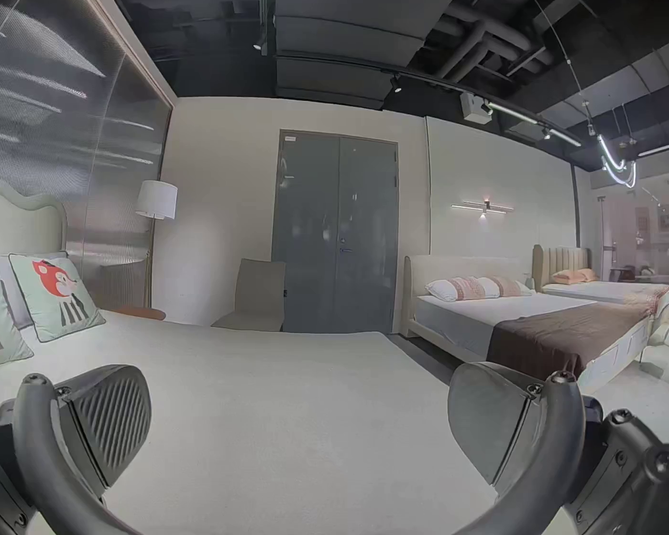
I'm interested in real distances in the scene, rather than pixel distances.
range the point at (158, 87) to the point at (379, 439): 11.0 ft
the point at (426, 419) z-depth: 2.1 ft
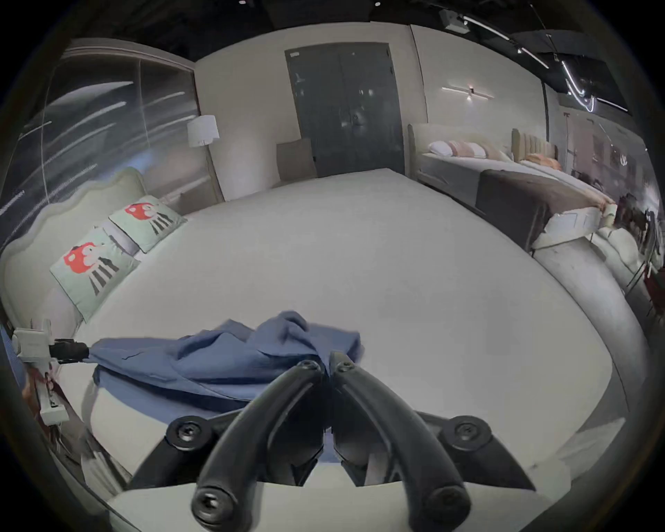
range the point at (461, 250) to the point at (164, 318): 2.2 ft
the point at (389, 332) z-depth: 0.8 ft
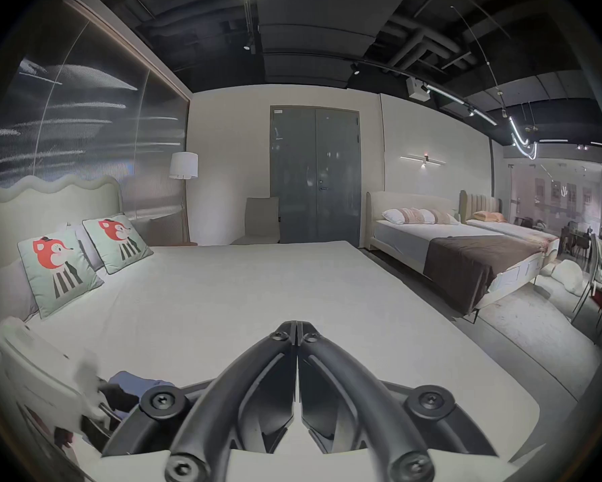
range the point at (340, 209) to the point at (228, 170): 6.1 ft
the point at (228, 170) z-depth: 8.7 ft
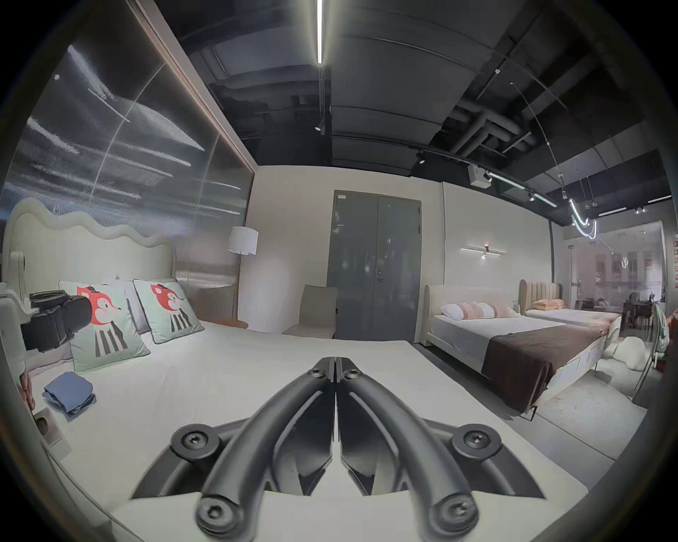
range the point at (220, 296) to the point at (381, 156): 9.9 ft
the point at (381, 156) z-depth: 8.7 ft
